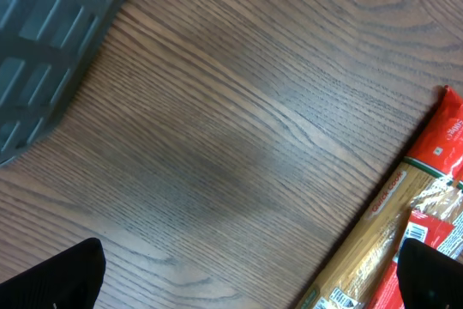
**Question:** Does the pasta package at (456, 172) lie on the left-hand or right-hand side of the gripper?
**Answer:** right

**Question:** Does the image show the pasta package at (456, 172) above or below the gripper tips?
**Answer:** above

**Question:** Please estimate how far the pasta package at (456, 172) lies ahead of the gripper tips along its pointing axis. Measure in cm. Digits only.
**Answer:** 11.2

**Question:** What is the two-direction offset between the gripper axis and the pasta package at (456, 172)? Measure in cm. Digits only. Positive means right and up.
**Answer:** (15.9, -3.1)

